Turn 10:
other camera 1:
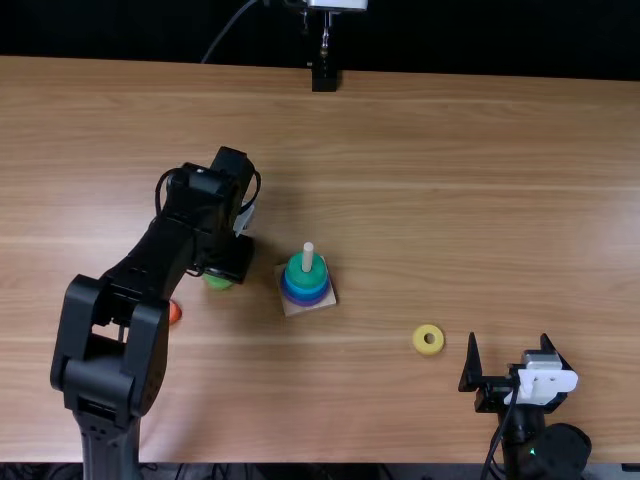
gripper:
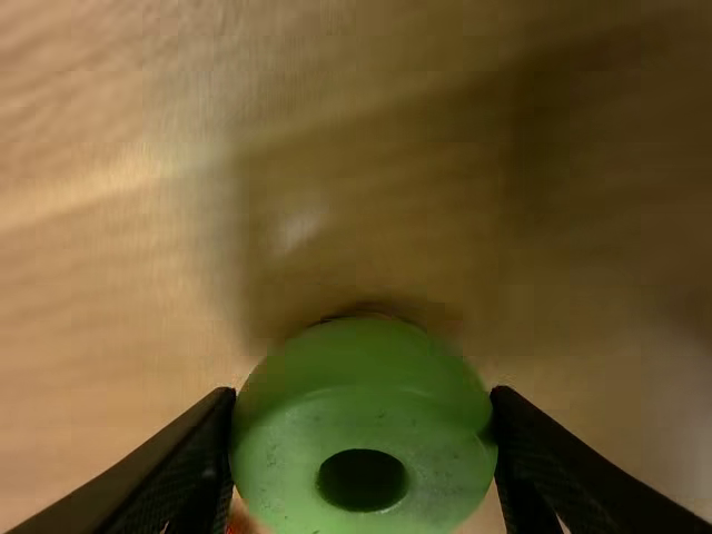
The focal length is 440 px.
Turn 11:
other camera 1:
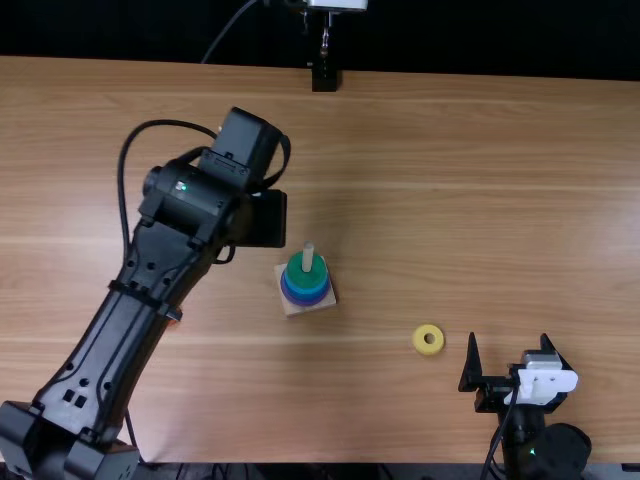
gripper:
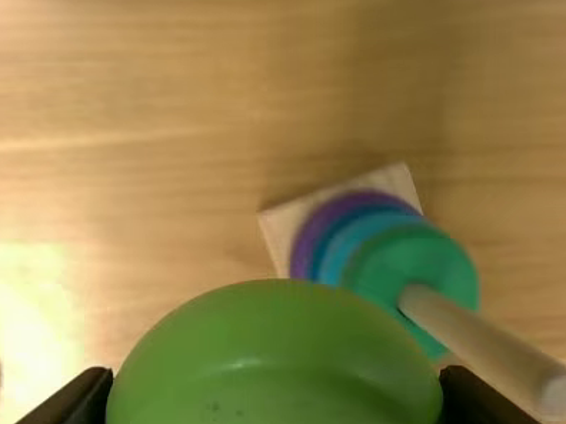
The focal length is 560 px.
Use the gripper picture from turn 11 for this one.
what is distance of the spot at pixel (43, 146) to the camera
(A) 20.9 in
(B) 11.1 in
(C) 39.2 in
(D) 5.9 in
B
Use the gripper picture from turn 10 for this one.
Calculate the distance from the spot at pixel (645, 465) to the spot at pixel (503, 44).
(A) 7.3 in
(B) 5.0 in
B
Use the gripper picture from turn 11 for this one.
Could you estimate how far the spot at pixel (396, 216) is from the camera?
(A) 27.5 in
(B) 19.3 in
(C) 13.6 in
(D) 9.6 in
D
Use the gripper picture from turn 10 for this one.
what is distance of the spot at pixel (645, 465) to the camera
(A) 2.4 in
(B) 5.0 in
B
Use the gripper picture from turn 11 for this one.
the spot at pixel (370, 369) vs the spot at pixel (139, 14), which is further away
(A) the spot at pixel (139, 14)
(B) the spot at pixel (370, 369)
A
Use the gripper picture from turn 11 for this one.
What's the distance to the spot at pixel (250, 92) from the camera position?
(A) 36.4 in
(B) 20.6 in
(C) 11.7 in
C
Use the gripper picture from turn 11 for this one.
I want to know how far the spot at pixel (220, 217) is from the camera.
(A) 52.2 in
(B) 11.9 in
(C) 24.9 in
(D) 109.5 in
B
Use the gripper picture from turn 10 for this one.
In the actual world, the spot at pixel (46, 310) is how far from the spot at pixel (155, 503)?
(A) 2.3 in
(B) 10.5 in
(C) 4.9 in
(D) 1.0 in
A
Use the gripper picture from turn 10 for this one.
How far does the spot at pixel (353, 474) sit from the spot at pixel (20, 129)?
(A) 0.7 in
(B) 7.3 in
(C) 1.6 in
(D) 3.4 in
D
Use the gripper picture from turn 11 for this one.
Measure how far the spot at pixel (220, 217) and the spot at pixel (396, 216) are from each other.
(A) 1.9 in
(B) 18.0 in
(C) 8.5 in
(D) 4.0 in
D
